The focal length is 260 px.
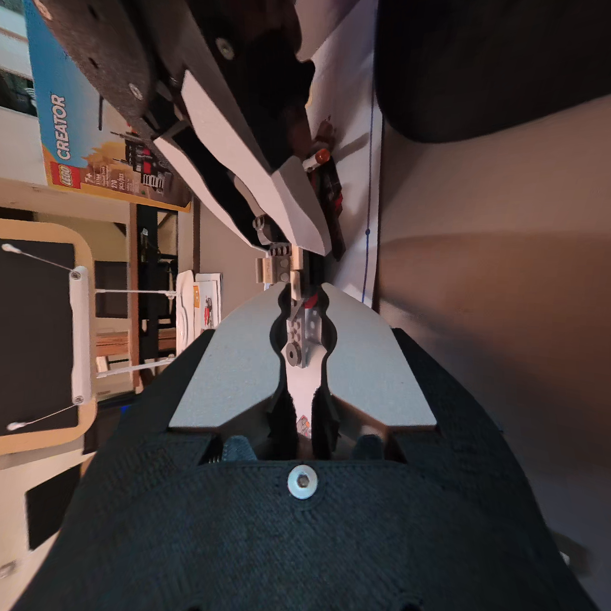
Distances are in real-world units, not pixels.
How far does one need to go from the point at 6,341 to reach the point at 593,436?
0.59m

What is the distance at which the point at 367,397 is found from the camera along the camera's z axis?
70 mm

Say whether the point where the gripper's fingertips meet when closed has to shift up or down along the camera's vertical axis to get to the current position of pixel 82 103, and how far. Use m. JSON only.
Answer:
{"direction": "up", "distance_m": 0.259}

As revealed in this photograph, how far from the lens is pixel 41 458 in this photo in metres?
3.23

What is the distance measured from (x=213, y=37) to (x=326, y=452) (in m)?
0.19

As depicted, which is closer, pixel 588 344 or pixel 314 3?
pixel 588 344

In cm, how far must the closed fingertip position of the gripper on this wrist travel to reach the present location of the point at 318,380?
6.7

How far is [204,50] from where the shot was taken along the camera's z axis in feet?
0.25

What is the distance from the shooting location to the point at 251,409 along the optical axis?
6.7 cm

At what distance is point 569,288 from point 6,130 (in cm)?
520.7

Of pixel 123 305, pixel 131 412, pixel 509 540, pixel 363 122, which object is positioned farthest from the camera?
pixel 123 305

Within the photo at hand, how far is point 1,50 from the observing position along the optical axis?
2.98m

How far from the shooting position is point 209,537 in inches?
1.67

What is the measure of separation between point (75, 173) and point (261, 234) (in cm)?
41.0

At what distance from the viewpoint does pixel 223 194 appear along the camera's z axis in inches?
5.98

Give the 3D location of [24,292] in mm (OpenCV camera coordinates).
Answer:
(-407, -19, 371)

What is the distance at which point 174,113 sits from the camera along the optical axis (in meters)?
0.12

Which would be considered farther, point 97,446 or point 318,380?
point 97,446

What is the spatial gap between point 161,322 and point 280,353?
2352 mm

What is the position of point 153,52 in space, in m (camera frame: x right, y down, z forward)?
(-0.052, -0.086, 0.088)

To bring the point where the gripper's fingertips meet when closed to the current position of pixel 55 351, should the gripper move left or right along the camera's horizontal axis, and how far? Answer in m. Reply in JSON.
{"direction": "left", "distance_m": 0.376}

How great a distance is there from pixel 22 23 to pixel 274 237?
5.53 metres

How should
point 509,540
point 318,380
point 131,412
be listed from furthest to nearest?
point 318,380
point 131,412
point 509,540

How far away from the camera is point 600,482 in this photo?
0.238 ft

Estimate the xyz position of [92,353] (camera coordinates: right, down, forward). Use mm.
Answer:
(-339, 76, 408)

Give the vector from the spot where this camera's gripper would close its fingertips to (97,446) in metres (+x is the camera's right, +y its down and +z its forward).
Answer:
(-1.305, 0.895, 1.465)

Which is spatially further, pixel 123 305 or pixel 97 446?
pixel 123 305
